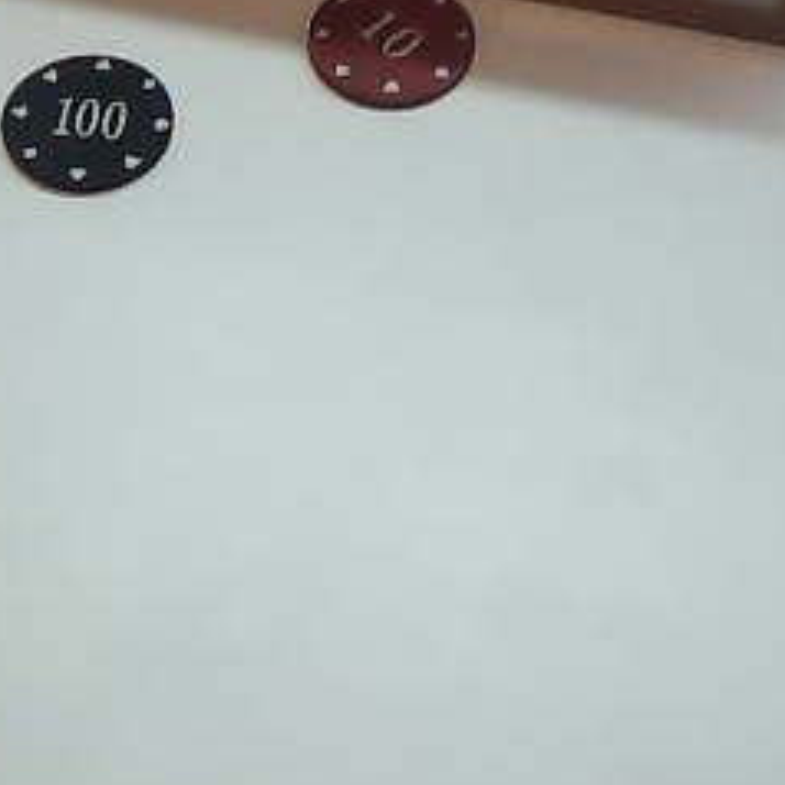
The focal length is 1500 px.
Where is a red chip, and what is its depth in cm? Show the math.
Pixel: (390, 41)
Endpoints: (308, 42), (473, 42)
Size in pixels = 473 - 308 = 165 px
Actual size ~ 3.8 cm
Depth = focal length * actual size / size in pixels = 1500 * 3.8 / 165 = 34.5 cm
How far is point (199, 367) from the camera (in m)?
0.305
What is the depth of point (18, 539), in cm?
28.7
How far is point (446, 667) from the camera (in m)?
0.273
